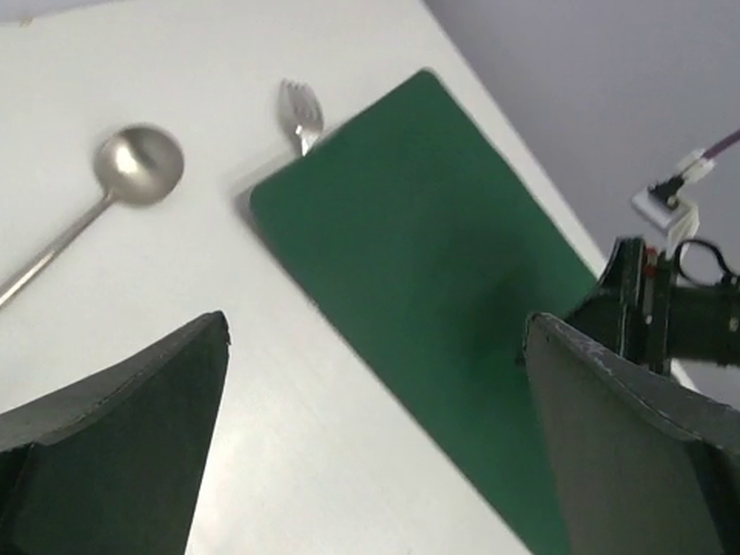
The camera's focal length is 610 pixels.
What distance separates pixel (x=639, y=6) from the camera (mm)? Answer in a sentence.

In camera coordinates, pixel (x=639, y=6) has a depth of 572 mm.

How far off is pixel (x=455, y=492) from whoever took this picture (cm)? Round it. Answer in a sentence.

Pixel (x=455, y=492) has a depth from the camera of 44 cm.

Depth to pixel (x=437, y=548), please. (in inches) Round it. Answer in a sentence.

Measured from the camera, pixel (x=437, y=548) is 16 in away.

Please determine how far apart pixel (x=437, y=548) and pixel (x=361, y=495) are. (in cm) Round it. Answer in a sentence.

As the crow flies, pixel (x=437, y=548) to pixel (x=361, y=495) is 7 cm.

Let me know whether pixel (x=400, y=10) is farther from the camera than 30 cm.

yes

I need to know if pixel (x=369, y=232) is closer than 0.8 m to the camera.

yes

